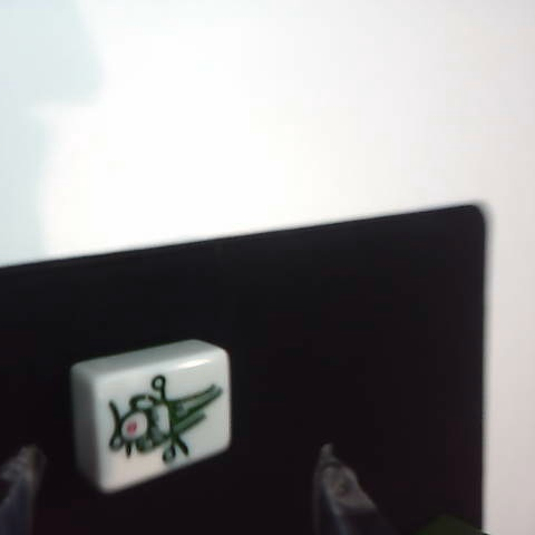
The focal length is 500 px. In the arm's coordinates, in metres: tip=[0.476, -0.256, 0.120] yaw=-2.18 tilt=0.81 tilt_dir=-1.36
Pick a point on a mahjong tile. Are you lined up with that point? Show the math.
Mahjong tile: at (153, 414)
Spot straight below the gripper: (75, 413)
Gap right in the image ≈ 0.020 m
Gap up in the image ≈ -0.001 m
Image right, in the arm's axes = (cos(yaw), sin(yaw)) = (cos(-2.18), sin(-2.18)) = (-0.572, -0.820)
Image up, in the arm's axes = (-sin(yaw), cos(yaw)) = (0.820, -0.572)
Move = gap right * image right + gap up * image up = 0.020 * (-0.572, -0.820) + (-0.001) * (0.820, -0.572) = (-0.012, -0.016) m
Goal = tip + move = (0.476, -0.256) + (-0.012, -0.016) = (0.464, -0.272) m
Distance to move = sqrt((-0.012)^2 + (-0.016)^2) = 0.02000 m
Lined up (within 0.02 m)? 0.02000 >= 0.02, so no
